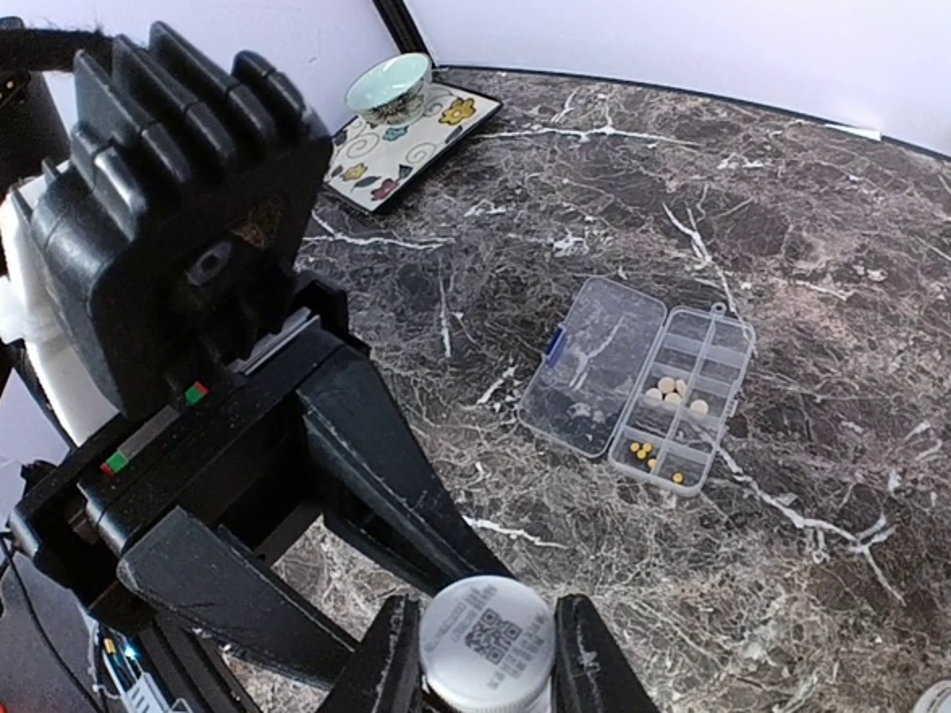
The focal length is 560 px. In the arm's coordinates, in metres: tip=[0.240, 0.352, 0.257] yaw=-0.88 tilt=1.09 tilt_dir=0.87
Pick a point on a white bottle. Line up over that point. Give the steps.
White bottle: pixel (486, 636)
Where the gripper would land: (486, 620)
Gap right in the picture ≈ 0.002 m
Gap up in the picture ≈ -0.003 m
Picture right, in the arm's axes = (cos(yaw), sin(yaw)) = (cos(-0.88), sin(-0.88)) = (0.637, -0.771)
Picture up, in the arm's axes = (-sin(yaw), cos(yaw)) = (0.771, 0.637)
Move = gap right × picture right + gap up × picture up = 0.002 × (0.637, -0.771) + (-0.003) × (0.771, 0.637) = (-0.001, -0.003) m
Goal = tip + move = (0.240, 0.352) + (-0.001, -0.003) = (0.239, 0.349) m
Distance to move = √((-0.001)² + (-0.003)²) = 0.003 m
Lined up to begin with (within 0.02 m)? 0.003 < 0.02, so yes
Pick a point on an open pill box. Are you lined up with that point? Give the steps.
Open pill box: pixel (595, 362)
Where the gripper would land: (486, 620)
Gap right in the picture ≈ 0.000 m
Gap up in the picture ≈ 0.205 m
Picture right, in the arm's axes = (cos(yaw), sin(yaw)) = (cos(-0.88), sin(-0.88)) = (0.637, -0.771)
Picture up, in the arm's axes = (-sin(yaw), cos(yaw)) = (0.771, 0.637)
Move = gap right × picture right + gap up × picture up = 0.000 × (0.637, -0.771) + 0.205 × (0.771, 0.637) = (0.158, 0.131) m
Goal = tip + move = (0.240, 0.352) + (0.158, 0.131) = (0.398, 0.483) m
Distance to move = √(0.158² + 0.131²) = 0.205 m
Lined up (within 0.02 m)? 0.205 ≥ 0.02, so no
